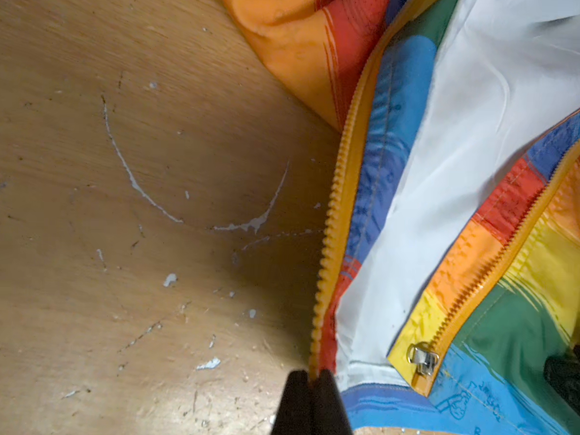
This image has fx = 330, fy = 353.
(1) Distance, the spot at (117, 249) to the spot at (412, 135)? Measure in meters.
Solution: 0.154 meters
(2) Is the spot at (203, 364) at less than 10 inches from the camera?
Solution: yes
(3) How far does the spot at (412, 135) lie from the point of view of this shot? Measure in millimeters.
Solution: 157 millimeters
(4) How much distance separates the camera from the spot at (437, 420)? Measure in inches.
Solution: 8.0 inches
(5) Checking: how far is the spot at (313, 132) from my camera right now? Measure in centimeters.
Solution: 19.4 centimeters
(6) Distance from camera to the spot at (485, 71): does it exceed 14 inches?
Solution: no
